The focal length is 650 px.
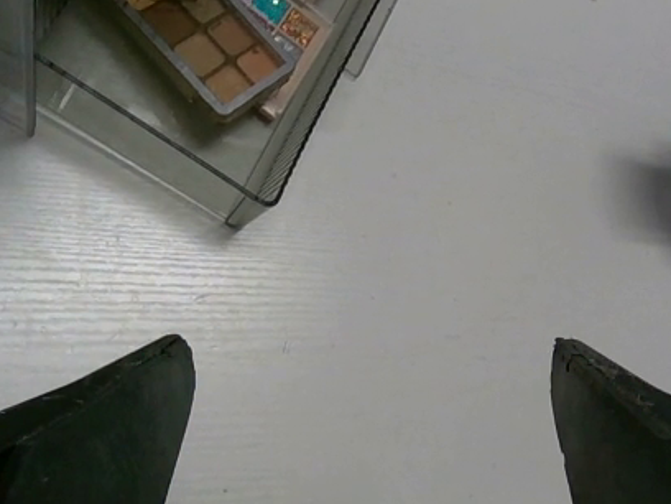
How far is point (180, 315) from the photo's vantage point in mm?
317

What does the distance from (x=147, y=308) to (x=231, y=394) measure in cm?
5.7

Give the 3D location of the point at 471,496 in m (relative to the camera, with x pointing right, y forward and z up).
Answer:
(0.078, 0.358, -0.140)

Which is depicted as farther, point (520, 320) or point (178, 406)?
point (520, 320)

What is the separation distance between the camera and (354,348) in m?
0.350

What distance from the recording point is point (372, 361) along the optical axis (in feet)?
1.156

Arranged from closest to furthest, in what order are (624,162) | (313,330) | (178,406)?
1. (178,406)
2. (313,330)
3. (624,162)

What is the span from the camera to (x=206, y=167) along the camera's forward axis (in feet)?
0.947

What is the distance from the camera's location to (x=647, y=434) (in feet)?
0.283

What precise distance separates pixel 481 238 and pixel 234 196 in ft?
0.557

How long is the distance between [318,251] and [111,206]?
0.106m

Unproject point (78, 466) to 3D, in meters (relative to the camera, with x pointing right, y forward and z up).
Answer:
(-0.039, 0.099, -0.032)

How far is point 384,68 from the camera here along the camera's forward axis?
1.310 ft

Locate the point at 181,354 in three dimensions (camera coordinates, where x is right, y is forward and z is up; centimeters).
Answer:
(-3.4, 14.7, -2.3)

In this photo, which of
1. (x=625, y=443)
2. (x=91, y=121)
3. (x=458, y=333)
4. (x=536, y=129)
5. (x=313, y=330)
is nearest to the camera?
(x=625, y=443)

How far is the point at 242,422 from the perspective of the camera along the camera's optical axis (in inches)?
12.47

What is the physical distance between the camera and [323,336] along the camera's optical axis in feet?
1.129

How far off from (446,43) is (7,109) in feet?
0.861

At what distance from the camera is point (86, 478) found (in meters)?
0.102

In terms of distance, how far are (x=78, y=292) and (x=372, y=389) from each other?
155 millimetres

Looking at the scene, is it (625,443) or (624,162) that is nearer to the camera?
(625,443)

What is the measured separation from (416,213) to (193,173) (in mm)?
142

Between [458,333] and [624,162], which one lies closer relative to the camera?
[458,333]
